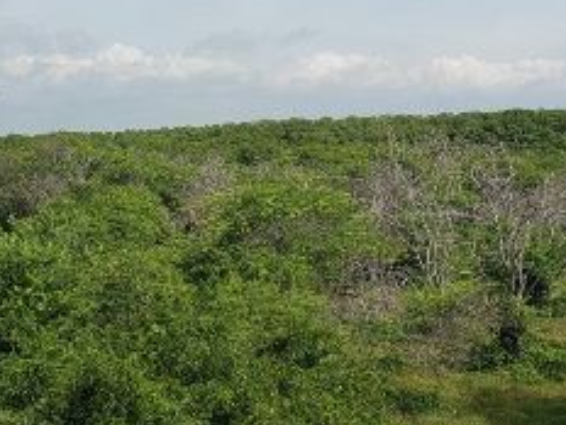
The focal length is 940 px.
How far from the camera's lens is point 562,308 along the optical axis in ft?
96.9

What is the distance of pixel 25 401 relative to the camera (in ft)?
39.9

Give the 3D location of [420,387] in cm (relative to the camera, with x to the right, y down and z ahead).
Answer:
(352, 457, 2644)

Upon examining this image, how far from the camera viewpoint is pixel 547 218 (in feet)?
116

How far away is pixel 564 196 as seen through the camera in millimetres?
36357

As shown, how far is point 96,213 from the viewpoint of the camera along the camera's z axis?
27499 millimetres

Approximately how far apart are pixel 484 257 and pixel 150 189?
14.2m

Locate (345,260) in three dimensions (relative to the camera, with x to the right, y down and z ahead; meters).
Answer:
(1.65, 1.29, 27.11)

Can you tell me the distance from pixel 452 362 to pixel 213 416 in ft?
54.4

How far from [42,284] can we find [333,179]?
91.6ft

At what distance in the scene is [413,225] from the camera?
109 feet

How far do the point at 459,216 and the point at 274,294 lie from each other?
66.0 ft

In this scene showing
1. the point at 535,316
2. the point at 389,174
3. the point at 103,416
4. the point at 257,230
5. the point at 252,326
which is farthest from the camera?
the point at 389,174

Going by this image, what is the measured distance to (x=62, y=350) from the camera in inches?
489

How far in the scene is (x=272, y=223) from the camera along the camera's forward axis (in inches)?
1022

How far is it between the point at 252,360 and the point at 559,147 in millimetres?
57398

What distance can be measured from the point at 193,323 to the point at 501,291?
18.8 meters

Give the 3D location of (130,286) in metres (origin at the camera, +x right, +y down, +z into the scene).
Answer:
(-2.34, 1.15, 14.44)

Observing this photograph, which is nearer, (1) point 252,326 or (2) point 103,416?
(2) point 103,416

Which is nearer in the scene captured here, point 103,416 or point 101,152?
point 103,416

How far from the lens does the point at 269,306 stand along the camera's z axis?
1455 centimetres

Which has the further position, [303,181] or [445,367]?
[303,181]

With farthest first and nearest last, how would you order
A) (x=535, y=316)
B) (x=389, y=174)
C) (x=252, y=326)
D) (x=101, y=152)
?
(x=101, y=152), (x=389, y=174), (x=535, y=316), (x=252, y=326)
